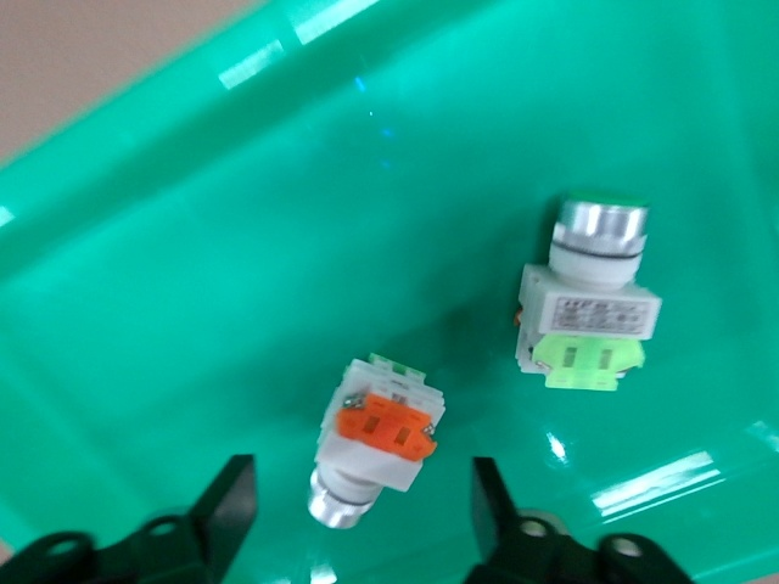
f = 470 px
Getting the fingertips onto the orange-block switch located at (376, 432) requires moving 0 cm right, 2 cm up and 0 cm back.
